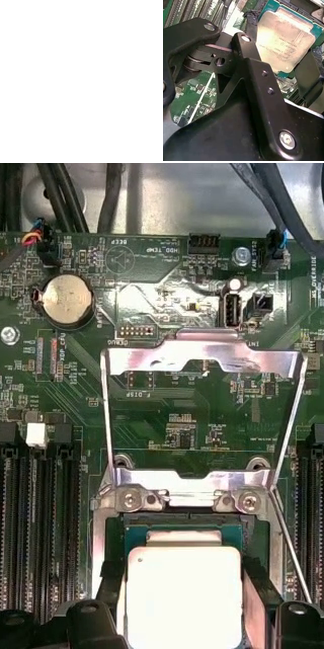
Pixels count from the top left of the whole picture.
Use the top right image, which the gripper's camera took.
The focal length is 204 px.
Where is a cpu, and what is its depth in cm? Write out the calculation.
Position in the image: (284, 39)
Opposite edges: (256, 24), (306, 54)
Apparent size = sqrt((306 - 256)^2 + (54 - 24)^2) = 58 px
True size: about 4.2 cm
Depth = focal length * true size / apparent size = 204 * 4.2 / 58 = 14.8 cm
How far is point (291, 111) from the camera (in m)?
0.08
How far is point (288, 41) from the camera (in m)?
0.14
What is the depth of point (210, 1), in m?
0.14
